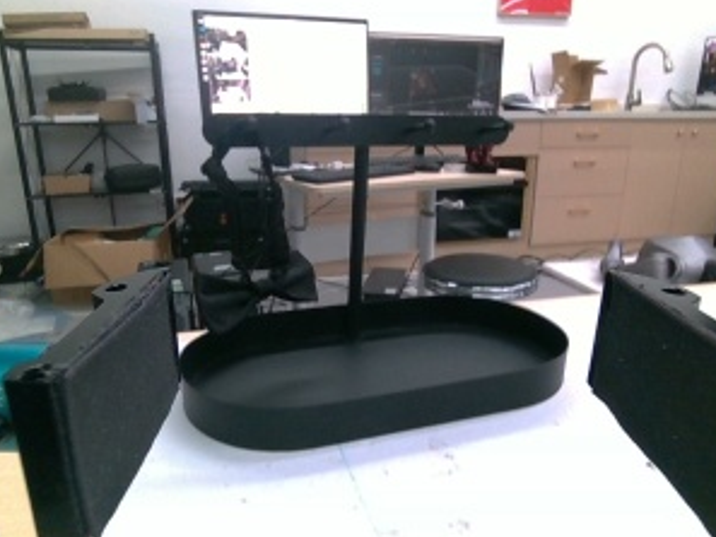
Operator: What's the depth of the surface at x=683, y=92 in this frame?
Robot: 3.64 m, roughly.
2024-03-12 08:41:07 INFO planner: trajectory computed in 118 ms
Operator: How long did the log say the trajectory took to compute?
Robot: 118 ms
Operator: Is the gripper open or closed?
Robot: Open
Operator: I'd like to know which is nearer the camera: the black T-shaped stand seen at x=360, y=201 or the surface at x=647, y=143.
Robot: Pretty sure it's the black T-shaped stand seen at x=360, y=201.
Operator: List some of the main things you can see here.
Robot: Black stand, bow tie, monitors, shelves, cardboard box, cabinets, faucet
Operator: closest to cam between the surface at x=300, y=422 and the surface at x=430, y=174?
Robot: Going with the surface at x=300, y=422.
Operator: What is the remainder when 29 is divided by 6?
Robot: 5
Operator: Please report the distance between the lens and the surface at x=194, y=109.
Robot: Depth: 2.94 m.
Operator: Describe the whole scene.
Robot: A black stand with an oval tray base and a horizontal top bar sits on a white surface between two dark gripper jaws, with a black bow tie hanging from its left side. Behind it are a desk with two monitors, a dark metal shelving unit and a cardboard box on the left. Light wood cabinets with a sink faucet run along the right.
